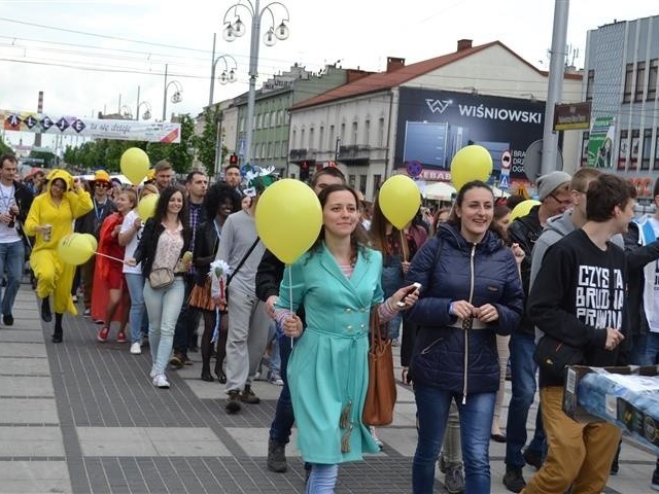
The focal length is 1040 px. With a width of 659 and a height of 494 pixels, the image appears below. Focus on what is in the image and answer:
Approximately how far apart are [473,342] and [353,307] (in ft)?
2.15

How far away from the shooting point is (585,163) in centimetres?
5927

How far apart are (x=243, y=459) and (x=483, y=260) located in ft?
8.20

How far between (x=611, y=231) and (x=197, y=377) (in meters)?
5.69

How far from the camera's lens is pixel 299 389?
5.24 meters

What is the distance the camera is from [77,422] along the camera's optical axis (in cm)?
781

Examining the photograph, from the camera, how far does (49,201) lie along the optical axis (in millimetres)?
11775

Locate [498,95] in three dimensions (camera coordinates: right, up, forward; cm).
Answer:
(1082, 970, 6645)

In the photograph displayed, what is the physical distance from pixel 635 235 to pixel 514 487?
191cm

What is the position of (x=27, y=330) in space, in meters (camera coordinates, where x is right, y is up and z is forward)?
(-3.66, -1.02, 12.52)

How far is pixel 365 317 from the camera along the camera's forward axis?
5.38 meters

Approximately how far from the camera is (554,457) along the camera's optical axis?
5.18 metres

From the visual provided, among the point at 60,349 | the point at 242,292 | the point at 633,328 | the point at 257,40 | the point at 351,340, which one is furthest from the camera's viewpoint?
the point at 257,40

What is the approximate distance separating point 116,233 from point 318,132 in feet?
206

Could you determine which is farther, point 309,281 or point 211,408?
point 211,408

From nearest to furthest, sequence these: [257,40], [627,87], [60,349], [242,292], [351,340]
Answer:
[351,340]
[242,292]
[60,349]
[257,40]
[627,87]

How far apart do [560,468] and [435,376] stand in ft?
2.54

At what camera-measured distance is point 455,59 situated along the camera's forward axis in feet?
212

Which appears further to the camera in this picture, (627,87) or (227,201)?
(627,87)

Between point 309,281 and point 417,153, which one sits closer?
point 309,281

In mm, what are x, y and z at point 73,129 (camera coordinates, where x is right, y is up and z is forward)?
(-10037, 4625, 40602)

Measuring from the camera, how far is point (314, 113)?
7518 cm

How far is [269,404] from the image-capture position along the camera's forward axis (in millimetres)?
9026
